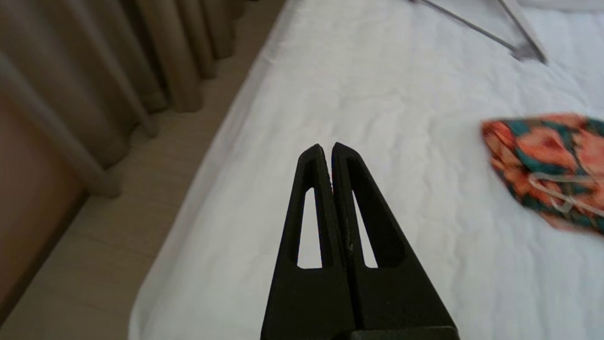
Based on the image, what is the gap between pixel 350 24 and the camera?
3.100 ft

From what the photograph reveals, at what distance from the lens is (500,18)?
94.5cm

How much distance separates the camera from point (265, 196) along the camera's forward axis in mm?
631

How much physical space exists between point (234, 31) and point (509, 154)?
167.4cm

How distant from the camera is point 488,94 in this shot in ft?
2.663

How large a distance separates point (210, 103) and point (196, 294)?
1.257 m

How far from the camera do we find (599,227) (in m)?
0.594

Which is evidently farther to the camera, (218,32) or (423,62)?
(218,32)

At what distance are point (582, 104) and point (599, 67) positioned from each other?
0.448 feet

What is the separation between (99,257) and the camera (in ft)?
3.992

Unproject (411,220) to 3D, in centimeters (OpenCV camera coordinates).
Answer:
(18.4, 8.5, 62.4)

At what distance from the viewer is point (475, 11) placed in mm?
967

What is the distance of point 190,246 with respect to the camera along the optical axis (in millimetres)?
575

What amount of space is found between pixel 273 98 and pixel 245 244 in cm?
34.7

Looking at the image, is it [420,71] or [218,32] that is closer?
[420,71]

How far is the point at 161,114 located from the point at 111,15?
0.607 m

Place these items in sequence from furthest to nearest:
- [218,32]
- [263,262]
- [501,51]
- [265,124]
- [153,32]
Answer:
[218,32] → [153,32] → [501,51] → [265,124] → [263,262]

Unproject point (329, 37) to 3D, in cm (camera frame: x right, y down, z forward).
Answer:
(6.8, -32.6, 91.4)

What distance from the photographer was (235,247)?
0.576m

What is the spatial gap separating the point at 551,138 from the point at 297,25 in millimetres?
620

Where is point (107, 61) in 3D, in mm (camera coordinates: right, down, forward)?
(-540, -302, 1014)

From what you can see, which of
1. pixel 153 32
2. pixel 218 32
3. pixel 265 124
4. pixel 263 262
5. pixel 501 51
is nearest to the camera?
pixel 263 262
